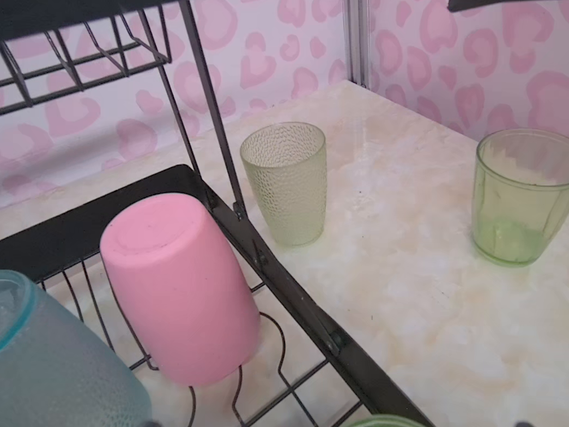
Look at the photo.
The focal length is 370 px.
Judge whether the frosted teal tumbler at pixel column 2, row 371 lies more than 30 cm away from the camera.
no
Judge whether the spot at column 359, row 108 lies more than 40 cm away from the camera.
yes
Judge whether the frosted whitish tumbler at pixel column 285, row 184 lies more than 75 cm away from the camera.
no
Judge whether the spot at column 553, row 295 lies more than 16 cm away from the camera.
yes
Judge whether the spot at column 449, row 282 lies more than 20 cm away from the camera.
yes
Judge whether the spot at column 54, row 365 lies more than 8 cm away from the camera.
yes
